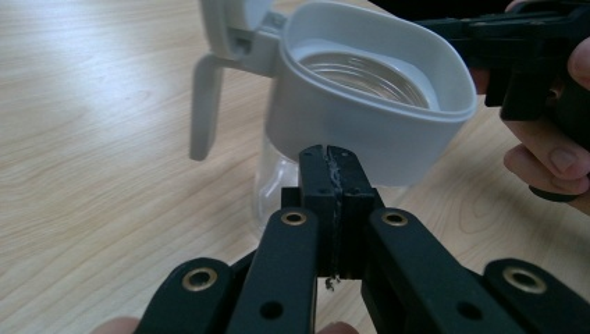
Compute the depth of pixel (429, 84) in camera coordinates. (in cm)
13.0
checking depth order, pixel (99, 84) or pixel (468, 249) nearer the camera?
pixel (468, 249)
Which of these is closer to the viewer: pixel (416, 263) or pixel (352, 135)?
pixel (416, 263)
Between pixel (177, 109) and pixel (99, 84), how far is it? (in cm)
6.2
